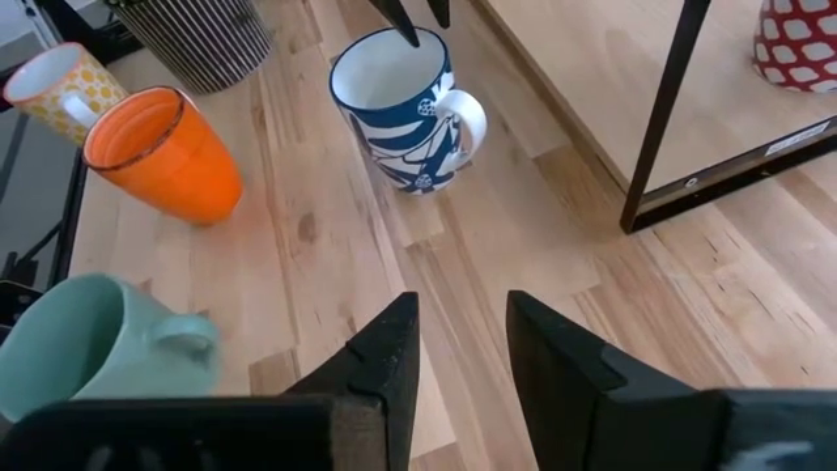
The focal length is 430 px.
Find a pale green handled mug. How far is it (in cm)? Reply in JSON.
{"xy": [100, 346], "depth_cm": 29.9}
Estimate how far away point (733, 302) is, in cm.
25.9
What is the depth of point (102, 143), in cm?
34.0
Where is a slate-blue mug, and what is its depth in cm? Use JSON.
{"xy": [402, 104], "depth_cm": 26.4}
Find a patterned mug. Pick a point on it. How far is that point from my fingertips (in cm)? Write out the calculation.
Where the fingertips would meet: pixel (467, 309), depth ≈ 10.9 cm
Patterned mug: pixel (62, 89), depth ≈ 39.9 cm
Forward = object depth - fingertip depth = 39.9 - 10.9 = 29.0 cm
Right of the fingertips ≈ -35.7 cm
Down from the fingertips ≈ -15.9 cm
Total distance = √(forward² + right² + down²) = √(29.0² + (-35.7)² + (-15.9)²) = 48.7 cm
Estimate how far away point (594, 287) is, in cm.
28.4
